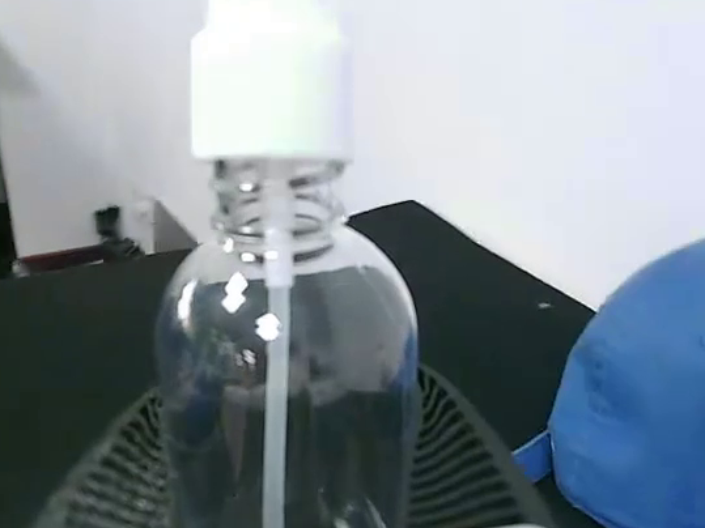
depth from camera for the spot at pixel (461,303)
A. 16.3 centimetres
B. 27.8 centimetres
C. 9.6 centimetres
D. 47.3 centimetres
D

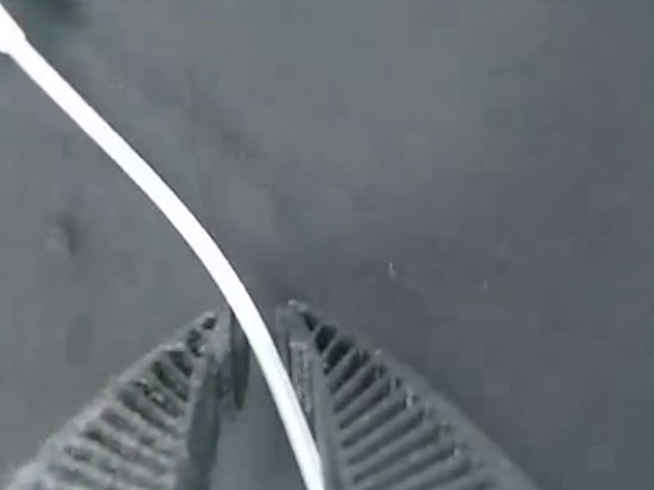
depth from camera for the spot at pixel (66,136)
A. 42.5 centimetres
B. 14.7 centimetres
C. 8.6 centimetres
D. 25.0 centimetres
B

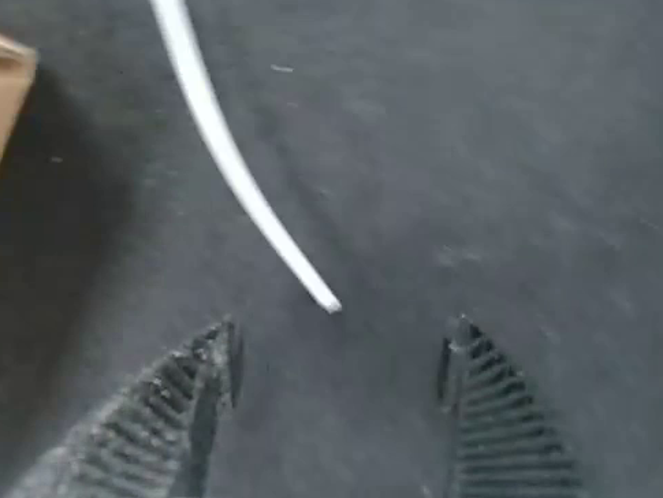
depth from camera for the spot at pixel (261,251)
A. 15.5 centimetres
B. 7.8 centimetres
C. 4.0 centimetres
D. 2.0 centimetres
A

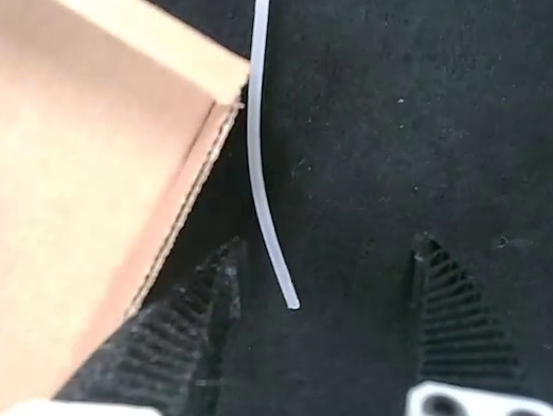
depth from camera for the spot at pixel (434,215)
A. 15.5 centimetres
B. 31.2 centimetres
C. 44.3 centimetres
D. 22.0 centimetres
A

